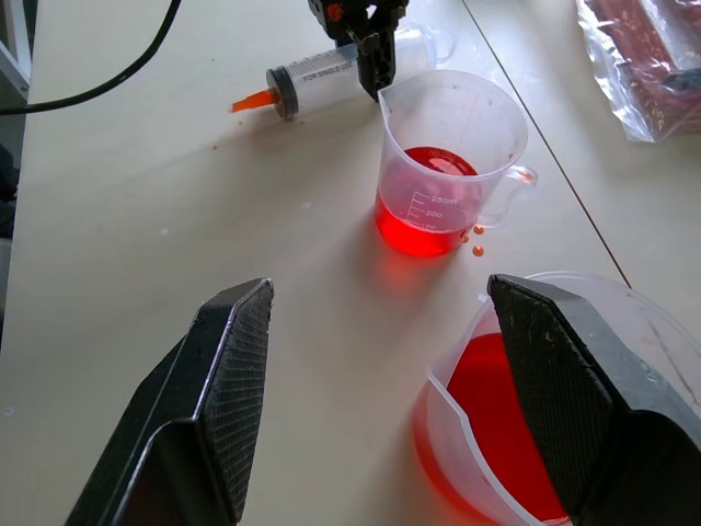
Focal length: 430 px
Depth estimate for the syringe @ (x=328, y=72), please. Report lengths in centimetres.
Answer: 30.5 cm.
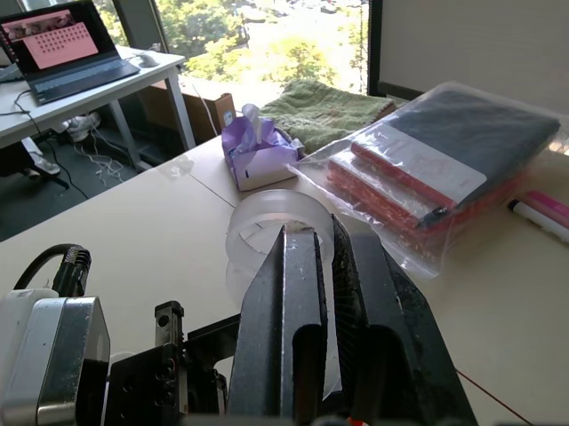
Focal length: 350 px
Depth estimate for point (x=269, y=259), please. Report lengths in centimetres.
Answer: 7.7 cm.
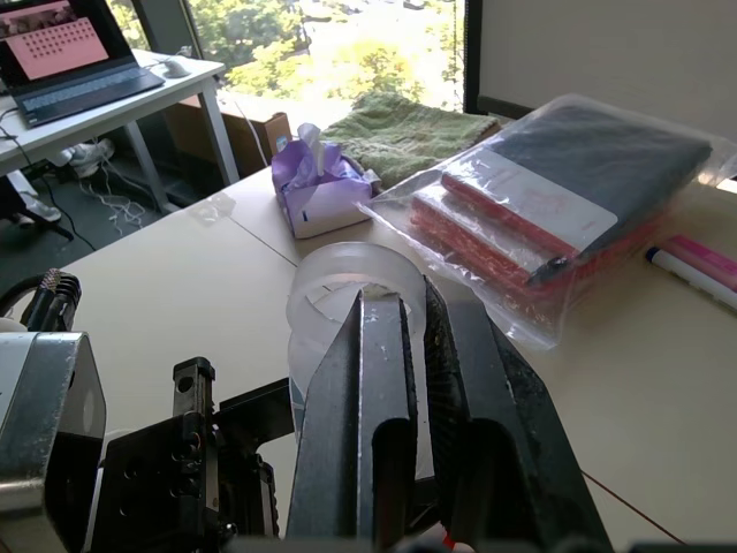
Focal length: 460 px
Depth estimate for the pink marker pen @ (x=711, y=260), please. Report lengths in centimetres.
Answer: 37.5 cm.
